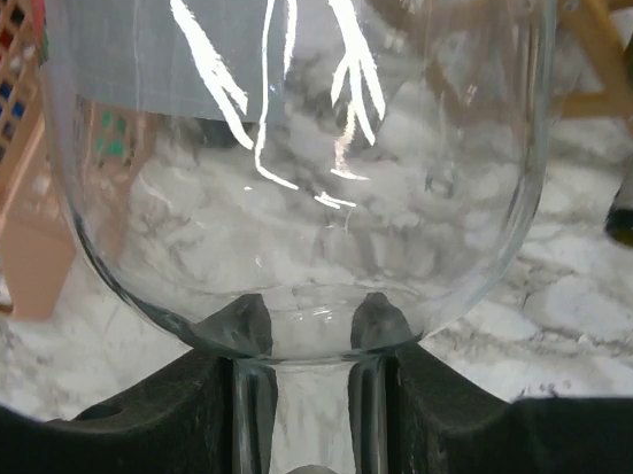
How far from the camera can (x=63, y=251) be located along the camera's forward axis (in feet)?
1.355

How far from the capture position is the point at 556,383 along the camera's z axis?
36.7cm

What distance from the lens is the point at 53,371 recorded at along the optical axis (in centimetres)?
40.6

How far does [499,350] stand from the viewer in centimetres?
37.7

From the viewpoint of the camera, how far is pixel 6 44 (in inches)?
16.06

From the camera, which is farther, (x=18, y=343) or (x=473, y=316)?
(x=18, y=343)

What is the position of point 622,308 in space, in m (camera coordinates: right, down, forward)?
(0.239, 0.055, 0.376)

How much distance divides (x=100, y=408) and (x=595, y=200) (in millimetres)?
417

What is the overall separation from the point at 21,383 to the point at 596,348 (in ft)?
1.500

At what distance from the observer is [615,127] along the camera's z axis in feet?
1.348

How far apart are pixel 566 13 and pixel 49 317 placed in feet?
1.420

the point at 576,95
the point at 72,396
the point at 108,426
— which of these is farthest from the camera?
the point at 72,396

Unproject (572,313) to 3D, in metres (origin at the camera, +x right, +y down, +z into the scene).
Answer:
(0.200, 0.060, 0.378)

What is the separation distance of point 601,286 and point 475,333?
0.107 m

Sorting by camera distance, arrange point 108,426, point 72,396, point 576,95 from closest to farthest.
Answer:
point 108,426, point 576,95, point 72,396

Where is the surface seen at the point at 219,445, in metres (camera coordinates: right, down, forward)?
(-0.018, 0.039, 0.092)

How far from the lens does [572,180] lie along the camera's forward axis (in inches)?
15.90

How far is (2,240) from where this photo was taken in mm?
346

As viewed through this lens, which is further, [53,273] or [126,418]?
[53,273]

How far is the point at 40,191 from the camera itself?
0.371 m

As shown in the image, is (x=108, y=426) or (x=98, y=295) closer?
(x=108, y=426)

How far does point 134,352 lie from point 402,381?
360mm
